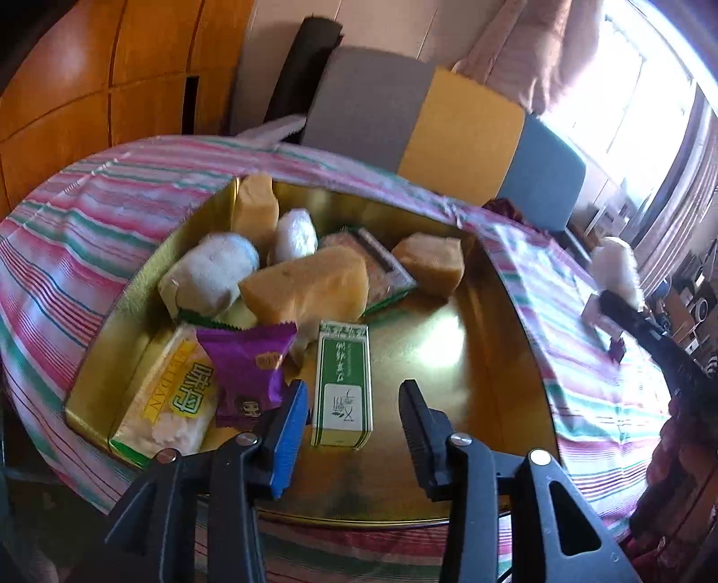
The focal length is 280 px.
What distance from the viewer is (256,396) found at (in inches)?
5.06

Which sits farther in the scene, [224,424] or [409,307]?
[409,307]

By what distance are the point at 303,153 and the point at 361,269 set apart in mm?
384

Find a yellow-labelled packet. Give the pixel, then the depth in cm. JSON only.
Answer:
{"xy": [171, 399], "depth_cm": 12.0}

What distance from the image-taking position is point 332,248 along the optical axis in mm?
189

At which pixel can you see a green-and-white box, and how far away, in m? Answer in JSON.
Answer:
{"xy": [343, 381], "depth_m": 0.145}

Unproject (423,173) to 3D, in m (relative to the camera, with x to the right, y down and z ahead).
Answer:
(0.249, -0.496, 0.867)

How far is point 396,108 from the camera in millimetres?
753

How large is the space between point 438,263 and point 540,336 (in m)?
0.170

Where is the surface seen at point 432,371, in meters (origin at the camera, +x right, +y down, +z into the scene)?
(0.063, 0.046, 0.209)

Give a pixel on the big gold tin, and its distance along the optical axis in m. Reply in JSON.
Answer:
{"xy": [476, 359], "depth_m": 0.227}

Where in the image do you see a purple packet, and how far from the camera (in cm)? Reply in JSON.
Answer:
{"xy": [249, 363], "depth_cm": 13.0}

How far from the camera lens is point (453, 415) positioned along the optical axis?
0.610 ft

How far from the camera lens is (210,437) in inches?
5.24

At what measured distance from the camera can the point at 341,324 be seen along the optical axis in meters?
0.171

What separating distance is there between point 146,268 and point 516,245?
1.755 ft

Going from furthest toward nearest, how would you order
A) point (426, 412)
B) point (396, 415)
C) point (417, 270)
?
1. point (417, 270)
2. point (396, 415)
3. point (426, 412)

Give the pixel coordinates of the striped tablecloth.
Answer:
(81, 251)

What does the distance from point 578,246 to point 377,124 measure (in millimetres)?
901

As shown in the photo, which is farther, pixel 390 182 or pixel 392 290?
pixel 390 182

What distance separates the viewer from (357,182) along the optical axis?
411 millimetres

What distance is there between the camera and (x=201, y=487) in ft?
0.201
